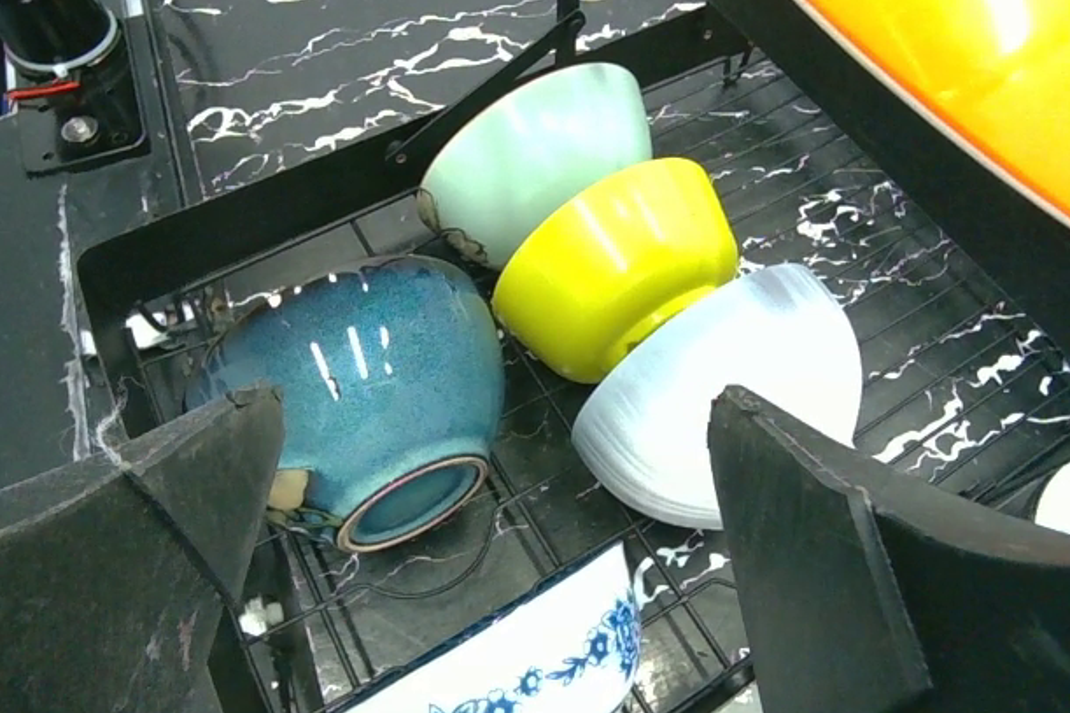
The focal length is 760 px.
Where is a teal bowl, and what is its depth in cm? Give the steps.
Location: (563, 134)
Endpoints: (437, 230), (637, 82)
Span in the image = √((637 − 437)² + (230 − 82)²) = 249 px
Physical span ≈ 11.1 cm
Distance = focal length × physical span / span in the image = 760 × 11.1 / 249 = 33.9 cm
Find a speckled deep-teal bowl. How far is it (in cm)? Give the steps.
Location: (377, 349)
Endpoints: (292, 468), (477, 292)
Span in the image = √((477 − 292)² + (468 − 292)²) = 255 px
Physical span ≈ 9.0 cm
Distance = focal length × physical span / span in the image = 760 × 9.0 / 255 = 26.8 cm
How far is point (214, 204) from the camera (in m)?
0.346
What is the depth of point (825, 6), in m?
0.122
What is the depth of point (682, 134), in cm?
46.4
